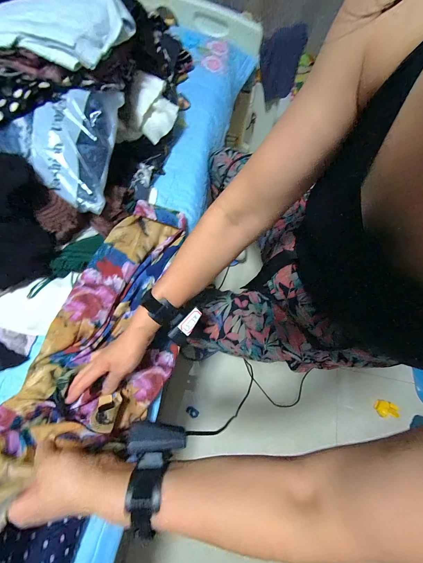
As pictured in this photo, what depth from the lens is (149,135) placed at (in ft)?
1.825

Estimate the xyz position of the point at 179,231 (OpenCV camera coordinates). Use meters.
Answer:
(-0.073, -0.112, 0.519)

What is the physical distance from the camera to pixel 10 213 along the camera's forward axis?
1.268ft

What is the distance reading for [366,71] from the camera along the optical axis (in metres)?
0.179

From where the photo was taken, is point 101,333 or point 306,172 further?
point 101,333

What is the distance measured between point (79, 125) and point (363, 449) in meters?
0.600

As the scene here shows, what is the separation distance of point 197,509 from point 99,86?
2.052ft

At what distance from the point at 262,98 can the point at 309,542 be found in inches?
52.89

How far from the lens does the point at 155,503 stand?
23.4 cm

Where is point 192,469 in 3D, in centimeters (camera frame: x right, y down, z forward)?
(-2.1, 21.1, 25.8)

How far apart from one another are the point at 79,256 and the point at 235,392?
746mm

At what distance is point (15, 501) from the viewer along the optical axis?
24.6 centimetres

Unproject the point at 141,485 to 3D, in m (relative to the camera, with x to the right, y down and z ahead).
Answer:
(-0.074, 0.218, 0.245)

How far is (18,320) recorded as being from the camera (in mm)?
427

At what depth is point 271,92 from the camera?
97.0 cm

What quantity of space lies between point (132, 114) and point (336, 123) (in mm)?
480

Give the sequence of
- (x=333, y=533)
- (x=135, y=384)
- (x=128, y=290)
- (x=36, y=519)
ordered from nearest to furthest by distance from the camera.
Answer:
(x=333, y=533) < (x=36, y=519) < (x=135, y=384) < (x=128, y=290)

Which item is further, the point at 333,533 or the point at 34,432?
the point at 34,432

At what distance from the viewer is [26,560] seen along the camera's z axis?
1.031 ft

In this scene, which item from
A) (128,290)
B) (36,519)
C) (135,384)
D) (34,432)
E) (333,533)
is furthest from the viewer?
(128,290)

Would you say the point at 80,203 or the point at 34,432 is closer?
the point at 34,432

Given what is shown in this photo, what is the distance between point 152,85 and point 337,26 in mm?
511

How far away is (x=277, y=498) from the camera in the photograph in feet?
0.726
